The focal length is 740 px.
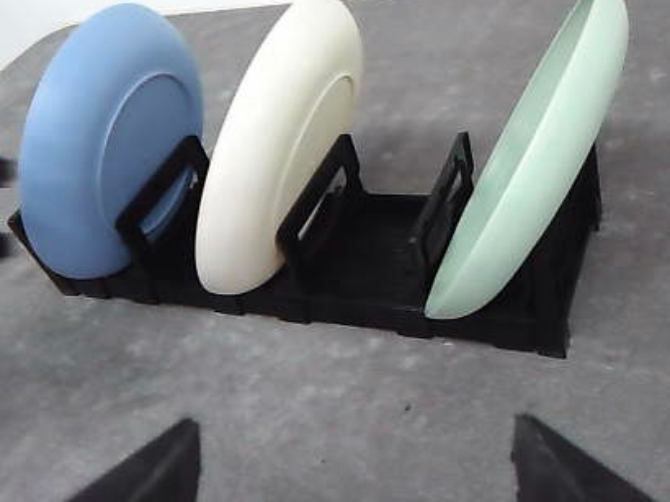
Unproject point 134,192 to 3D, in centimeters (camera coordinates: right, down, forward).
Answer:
(-14.0, -4.1, 52.4)

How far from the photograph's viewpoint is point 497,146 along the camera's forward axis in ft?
1.625

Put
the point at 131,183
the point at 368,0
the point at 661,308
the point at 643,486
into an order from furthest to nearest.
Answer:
the point at 368,0 > the point at 131,183 > the point at 661,308 > the point at 643,486

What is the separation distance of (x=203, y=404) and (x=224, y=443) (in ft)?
0.121

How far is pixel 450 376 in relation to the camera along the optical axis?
423mm

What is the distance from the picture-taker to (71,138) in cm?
45.2

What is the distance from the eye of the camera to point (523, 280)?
0.387 metres

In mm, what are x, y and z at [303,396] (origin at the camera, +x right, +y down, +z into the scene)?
(-19, 88, 445)

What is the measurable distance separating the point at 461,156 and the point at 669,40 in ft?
0.845

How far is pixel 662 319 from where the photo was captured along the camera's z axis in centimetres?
40.7

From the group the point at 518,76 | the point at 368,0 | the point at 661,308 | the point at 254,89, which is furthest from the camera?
the point at 368,0

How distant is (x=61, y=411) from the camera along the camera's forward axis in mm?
500

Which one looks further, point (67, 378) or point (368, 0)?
point (368, 0)

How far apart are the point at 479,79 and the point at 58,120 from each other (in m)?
0.357

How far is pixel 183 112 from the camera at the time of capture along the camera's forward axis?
55.8cm

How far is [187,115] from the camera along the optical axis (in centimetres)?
56.4

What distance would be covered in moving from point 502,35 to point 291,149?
36.2 centimetres

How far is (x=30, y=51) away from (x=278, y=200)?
79.1 cm

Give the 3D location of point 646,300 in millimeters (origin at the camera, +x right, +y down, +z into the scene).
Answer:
(178, 28, 419)

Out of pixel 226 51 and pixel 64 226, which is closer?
pixel 64 226

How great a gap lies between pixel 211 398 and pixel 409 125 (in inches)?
11.49

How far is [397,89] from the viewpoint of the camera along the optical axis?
2.205ft

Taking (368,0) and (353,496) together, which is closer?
(353,496)
